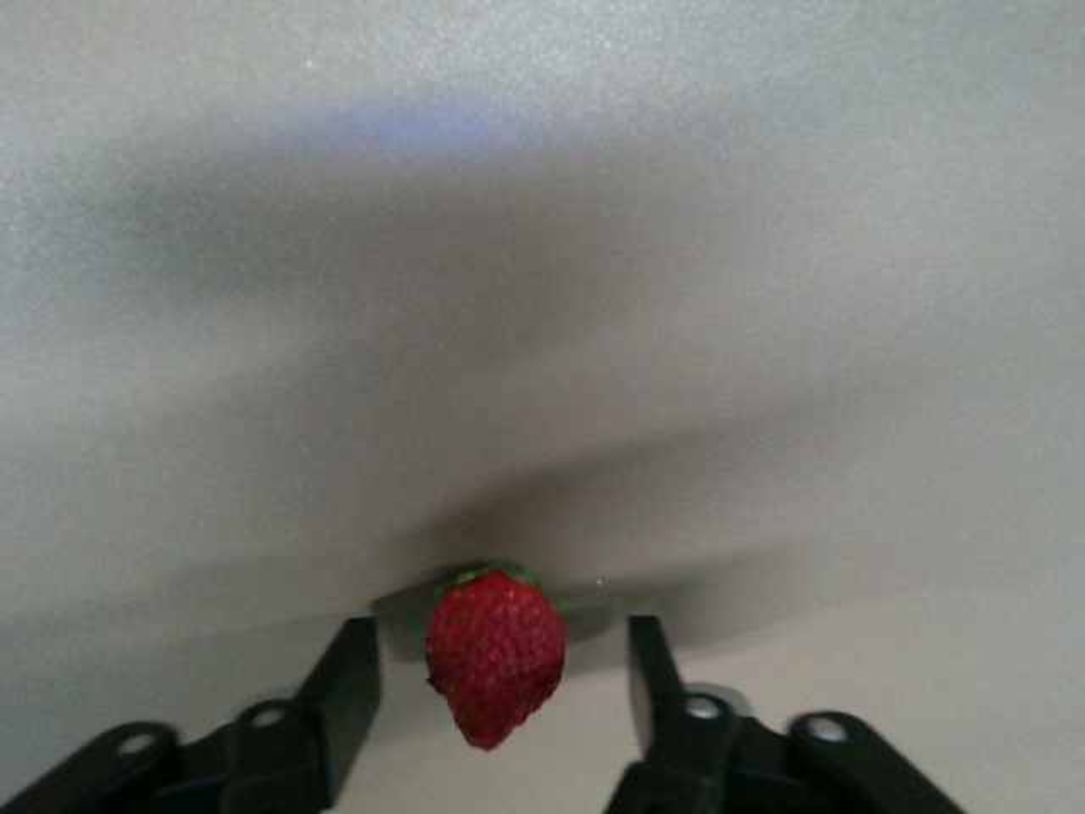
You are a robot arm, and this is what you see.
What does the strawberry at [495, 640] measure across? I need it in mm. Format: JSON

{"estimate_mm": 29}

Depth of the strawberry at [495, 640] from the viewer? I need it in mm. Format: JSON

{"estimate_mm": 137}

